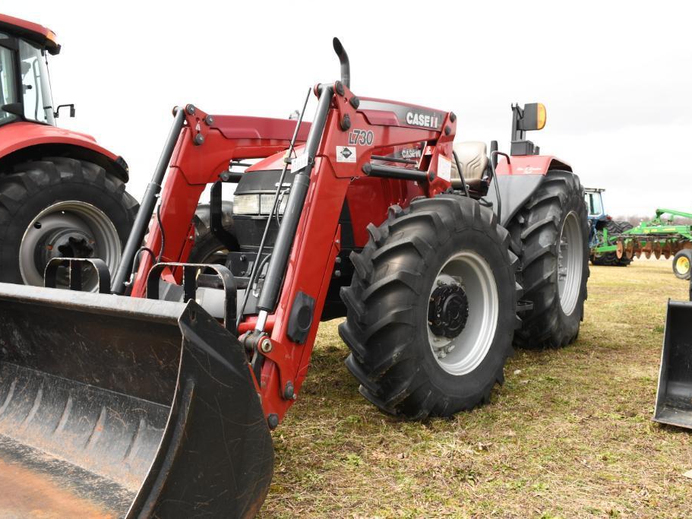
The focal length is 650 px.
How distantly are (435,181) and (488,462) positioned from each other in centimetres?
191

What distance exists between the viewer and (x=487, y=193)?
588 cm

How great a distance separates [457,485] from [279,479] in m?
0.77

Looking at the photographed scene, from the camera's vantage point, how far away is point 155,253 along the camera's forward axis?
13.1 ft

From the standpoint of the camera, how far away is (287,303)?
3.01 meters

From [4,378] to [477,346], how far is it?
2543 mm

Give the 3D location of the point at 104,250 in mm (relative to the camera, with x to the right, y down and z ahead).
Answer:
(-2019, -76, 5487)

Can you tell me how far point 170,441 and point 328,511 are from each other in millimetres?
823

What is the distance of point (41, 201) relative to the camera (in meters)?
4.96

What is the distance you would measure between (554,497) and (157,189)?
2850 mm

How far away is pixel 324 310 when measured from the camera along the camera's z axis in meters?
4.16

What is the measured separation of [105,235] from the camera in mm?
5498

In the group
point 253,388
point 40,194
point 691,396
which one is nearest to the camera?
point 253,388

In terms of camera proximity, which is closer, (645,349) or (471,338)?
(471,338)

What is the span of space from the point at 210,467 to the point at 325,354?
11.0 feet

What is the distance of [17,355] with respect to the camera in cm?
316

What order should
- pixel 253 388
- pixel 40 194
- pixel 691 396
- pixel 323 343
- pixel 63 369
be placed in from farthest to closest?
pixel 323 343 > pixel 40 194 > pixel 691 396 > pixel 63 369 > pixel 253 388

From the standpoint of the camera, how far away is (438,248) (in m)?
3.43

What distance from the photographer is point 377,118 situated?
3.76m

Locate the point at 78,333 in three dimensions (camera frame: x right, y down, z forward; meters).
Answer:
(-1.14, 0.31, 2.80)

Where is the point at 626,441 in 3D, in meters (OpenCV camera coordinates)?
(1.45, 0.94, 3.35)

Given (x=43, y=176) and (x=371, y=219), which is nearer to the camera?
(x=371, y=219)

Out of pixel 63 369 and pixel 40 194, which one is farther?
pixel 40 194
